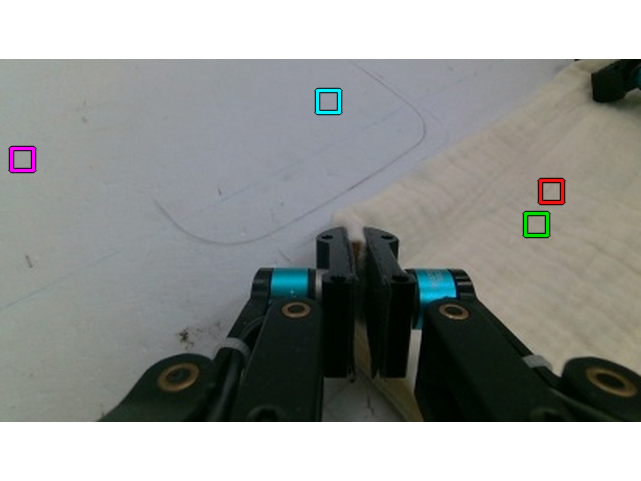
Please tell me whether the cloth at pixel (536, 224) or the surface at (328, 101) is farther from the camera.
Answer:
the surface at (328, 101)
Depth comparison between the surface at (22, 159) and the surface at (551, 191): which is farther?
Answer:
the surface at (551, 191)
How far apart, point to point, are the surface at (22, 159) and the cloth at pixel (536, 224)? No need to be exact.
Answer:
roughly 8 in
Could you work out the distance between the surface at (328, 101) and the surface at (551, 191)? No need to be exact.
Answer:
roughly 5 in
